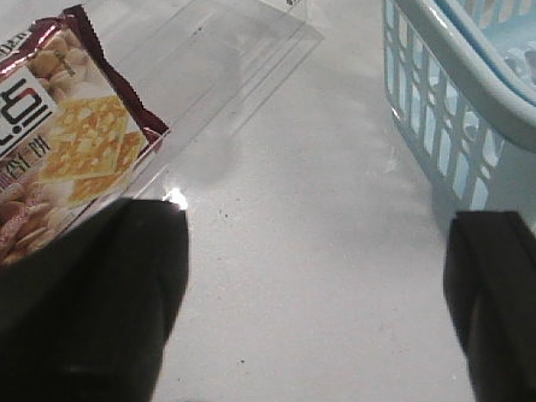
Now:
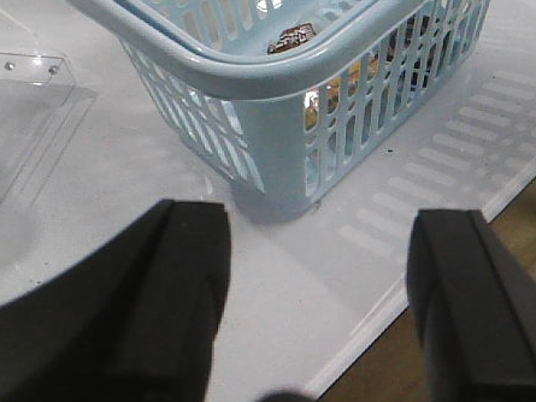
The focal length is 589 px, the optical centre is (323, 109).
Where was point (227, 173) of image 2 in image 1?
[436, 179]
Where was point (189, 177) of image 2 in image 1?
[392, 164]
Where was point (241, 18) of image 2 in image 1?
[500, 8]
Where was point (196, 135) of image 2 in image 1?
[421, 130]
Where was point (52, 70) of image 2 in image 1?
[290, 0]
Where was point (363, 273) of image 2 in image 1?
out of view
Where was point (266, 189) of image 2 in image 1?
hidden
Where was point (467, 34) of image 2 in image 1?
out of view
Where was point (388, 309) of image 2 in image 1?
out of view
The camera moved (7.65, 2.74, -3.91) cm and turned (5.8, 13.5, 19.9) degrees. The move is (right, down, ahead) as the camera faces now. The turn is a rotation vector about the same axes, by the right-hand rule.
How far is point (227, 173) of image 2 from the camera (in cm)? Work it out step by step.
Match in image 1: (436, 179)
Lens distortion: small
Without the rotation = (436, 179) rotated by (-5.8, -13.5, -19.9) degrees = (326, 218)
Parallax in x = 326 − 227 = 99 px
Pixels from centre = 326 − 323 = 3 px
Depth = (focal length × move right − pixels from centre × move ahead) ÷ parallax = (589 × 7.65 − 3 × (-3.91)) ÷ 99 = (4505.85 − (-11.73)) ÷ 99 = 4517.58 ÷ 99 = 45.6 cm
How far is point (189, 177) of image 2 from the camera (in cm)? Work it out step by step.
Match in image 1: (392, 164)
Lens distortion: small
Without the rotation = (392, 164) rotated by (-5.8, -13.5, -19.9) degrees = (280, 221)
Parallax in x = 280 − 189 = 91 px
Pixels from centre = 280 − 323 = -43 px
Depth = (focal length × move right − pixels from centre × move ahead) ÷ parallax = (589 × 7.65 − (-43) × (-3.91)) ÷ 91 = (4505.85 − 168.13) ÷ 91 = 4337.72 ÷ 91 = 47.7 cm
